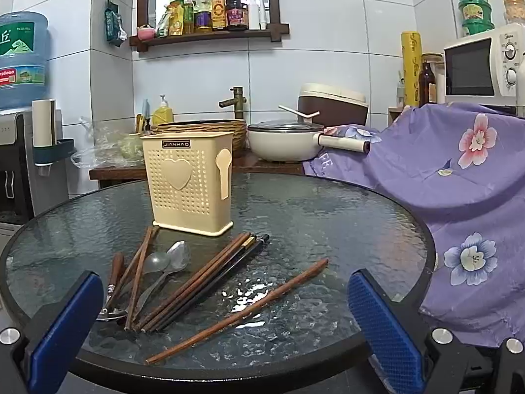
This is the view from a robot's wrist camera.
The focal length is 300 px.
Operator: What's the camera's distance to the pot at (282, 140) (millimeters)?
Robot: 991 mm
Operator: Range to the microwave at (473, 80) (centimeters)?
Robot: 71.7 cm
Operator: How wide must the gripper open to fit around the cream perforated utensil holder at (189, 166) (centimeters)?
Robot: 13.8 cm
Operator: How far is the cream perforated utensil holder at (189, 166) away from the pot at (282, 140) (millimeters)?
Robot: 602 mm
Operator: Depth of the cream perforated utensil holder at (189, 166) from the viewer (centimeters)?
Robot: 45.6 cm
